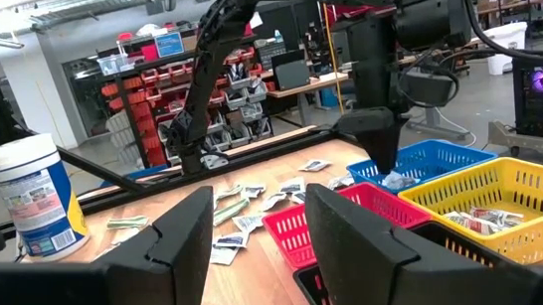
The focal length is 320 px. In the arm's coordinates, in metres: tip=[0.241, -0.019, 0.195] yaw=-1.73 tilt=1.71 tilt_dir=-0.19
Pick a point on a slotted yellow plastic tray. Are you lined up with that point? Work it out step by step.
Slotted yellow plastic tray: at (500, 184)
Where the gripper would land if lowered straight down: below the picture
Error right in the picture ≈ 0.286 m
Error up in the picture ≈ 0.268 m
Picture right, in the arm's axes = (cos(yaw), sin(yaw)) = (cos(-1.73), sin(-1.73)) = (-0.159, -0.987)
Picture up, in the arm's axes = (-sin(yaw), cos(yaw)) = (0.987, -0.159)
Move = error right * picture right + error up * picture up = 0.286 * (-0.159, -0.987) + 0.268 * (0.987, -0.159) = (0.219, -0.325) m
Target = tip + move = (0.241, -0.019) + (0.219, -0.325) = (0.460, -0.344) m
Distance to move = sqrt(0.219^2 + (-0.325)^2) = 0.392 m
Lined up (within 0.02 m)? 0.392 >= 0.02, so no
